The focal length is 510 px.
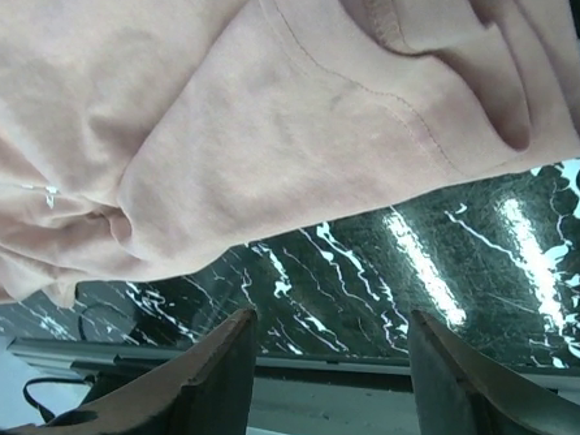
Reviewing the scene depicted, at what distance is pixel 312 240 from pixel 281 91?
109 millimetres

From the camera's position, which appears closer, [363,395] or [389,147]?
[389,147]

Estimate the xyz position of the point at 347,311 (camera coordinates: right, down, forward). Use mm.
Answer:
(36, 58, 308)

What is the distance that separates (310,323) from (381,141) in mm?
191

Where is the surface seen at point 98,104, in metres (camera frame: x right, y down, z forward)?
(-0.085, -0.050, 0.240)

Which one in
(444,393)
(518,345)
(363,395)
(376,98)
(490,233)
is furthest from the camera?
(363,395)

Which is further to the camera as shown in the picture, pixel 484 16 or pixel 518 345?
pixel 518 345

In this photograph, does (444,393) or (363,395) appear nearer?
(444,393)

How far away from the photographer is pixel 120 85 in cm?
23.2

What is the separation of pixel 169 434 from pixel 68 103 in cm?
20.5

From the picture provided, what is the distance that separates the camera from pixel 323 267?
0.284 metres

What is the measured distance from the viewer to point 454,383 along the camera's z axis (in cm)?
8.8

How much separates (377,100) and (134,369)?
0.526 metres

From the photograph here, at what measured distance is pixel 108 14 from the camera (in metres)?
0.213

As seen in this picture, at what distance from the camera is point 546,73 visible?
146 millimetres

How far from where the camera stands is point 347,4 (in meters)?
0.144

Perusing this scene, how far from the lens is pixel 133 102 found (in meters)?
0.235

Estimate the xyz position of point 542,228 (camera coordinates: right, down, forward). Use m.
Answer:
(0.101, 0.004, 0.195)

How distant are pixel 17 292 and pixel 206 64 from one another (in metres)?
0.378

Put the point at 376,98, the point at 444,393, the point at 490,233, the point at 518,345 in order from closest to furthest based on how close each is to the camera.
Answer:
the point at 444,393 → the point at 376,98 → the point at 490,233 → the point at 518,345

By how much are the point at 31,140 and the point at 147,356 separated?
360 mm

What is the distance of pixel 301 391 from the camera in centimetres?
43.9

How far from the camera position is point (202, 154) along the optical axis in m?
0.210
